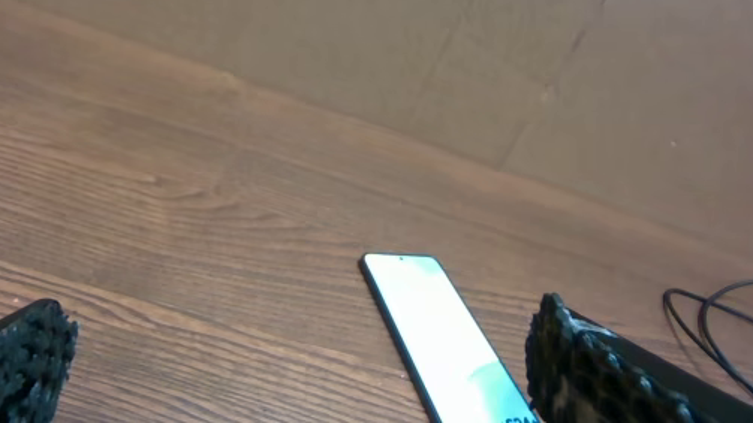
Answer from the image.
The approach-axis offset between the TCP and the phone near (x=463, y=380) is 14.8 cm.
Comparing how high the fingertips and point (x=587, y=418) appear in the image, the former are higher.
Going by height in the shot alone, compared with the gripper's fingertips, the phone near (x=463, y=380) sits lower.
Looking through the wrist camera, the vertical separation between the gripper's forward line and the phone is 19.9 cm down.
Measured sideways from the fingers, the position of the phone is 10.3 cm right.
